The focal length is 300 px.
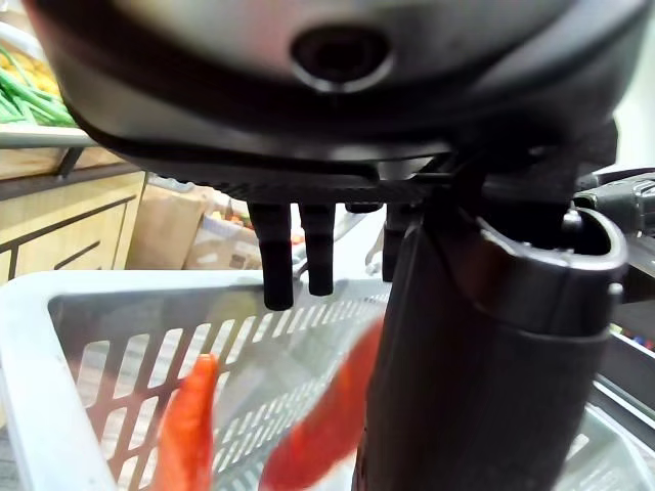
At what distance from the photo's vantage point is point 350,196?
7.9 centimetres

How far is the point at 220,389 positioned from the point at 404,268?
16.4 centimetres

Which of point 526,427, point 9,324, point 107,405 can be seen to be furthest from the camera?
point 107,405

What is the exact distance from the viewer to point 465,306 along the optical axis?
0.054 meters

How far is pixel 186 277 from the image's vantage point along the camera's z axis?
13.3 cm

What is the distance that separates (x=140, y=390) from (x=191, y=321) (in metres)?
0.038

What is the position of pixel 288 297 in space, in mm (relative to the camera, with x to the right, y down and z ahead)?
(-27, 17, 151)

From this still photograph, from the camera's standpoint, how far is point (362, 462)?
0.288ft

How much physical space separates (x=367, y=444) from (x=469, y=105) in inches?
3.21

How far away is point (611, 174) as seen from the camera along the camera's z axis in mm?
194

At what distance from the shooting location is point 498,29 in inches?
1.47

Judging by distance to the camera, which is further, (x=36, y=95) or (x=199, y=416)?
(x=36, y=95)

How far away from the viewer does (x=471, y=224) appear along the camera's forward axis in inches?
2.13

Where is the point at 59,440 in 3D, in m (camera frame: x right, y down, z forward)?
(-0.065, 0.041, 0.069)

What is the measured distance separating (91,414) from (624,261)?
0.177m

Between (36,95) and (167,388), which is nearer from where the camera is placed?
(167,388)

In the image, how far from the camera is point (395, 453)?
0.071m

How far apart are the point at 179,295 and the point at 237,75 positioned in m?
0.107

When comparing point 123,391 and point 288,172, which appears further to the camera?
point 123,391

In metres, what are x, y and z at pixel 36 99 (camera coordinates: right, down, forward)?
(-0.505, -0.269, 0.491)

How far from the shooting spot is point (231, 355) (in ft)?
0.567

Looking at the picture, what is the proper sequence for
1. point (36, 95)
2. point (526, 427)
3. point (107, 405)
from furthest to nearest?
point (36, 95)
point (107, 405)
point (526, 427)

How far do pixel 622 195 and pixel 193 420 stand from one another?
0.877ft
